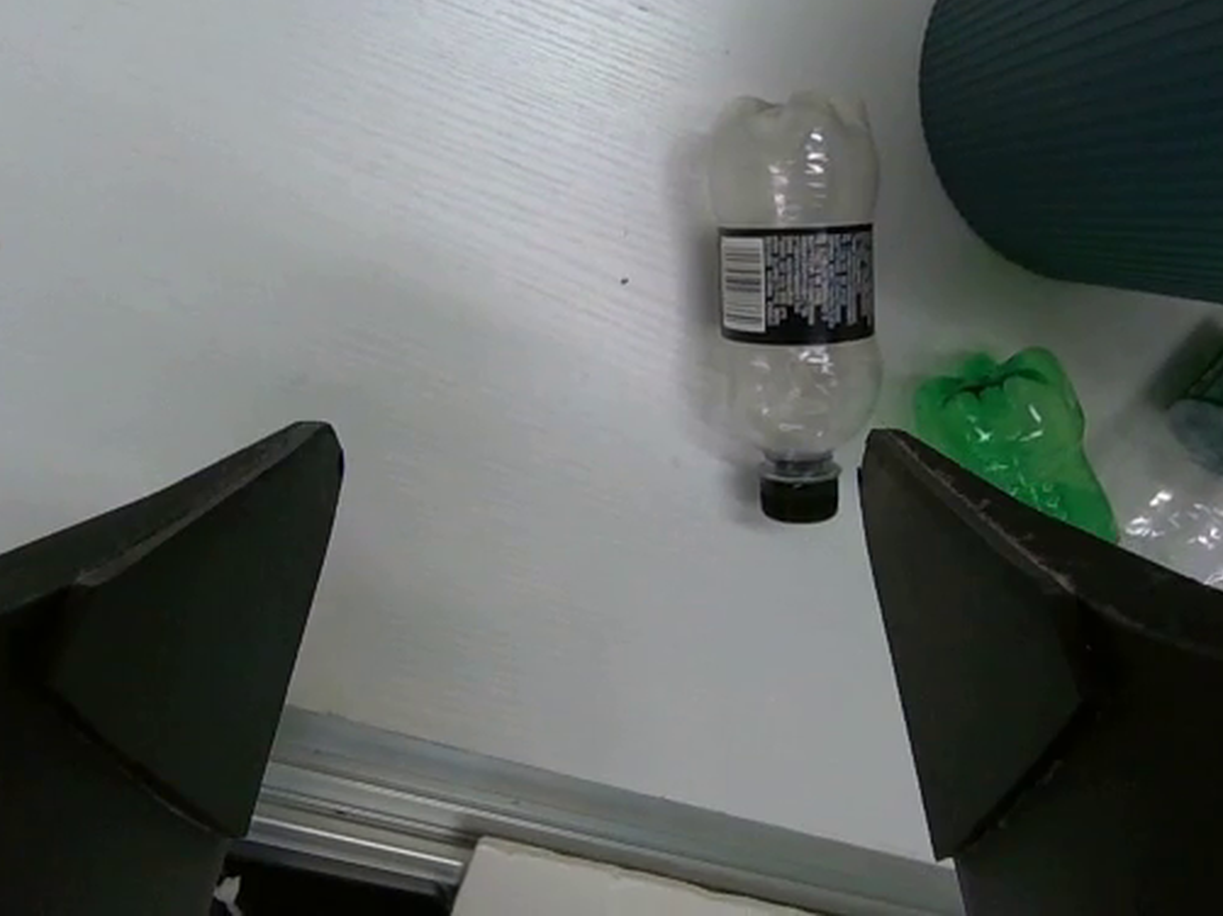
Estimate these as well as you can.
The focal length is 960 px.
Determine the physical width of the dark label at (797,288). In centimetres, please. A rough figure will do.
approx. 5 centimetres
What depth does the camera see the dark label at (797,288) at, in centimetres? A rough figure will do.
approx. 33 centimetres
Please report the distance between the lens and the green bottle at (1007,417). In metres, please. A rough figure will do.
approx. 0.35 metres
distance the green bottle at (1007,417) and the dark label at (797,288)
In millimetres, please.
approx. 99 millimetres
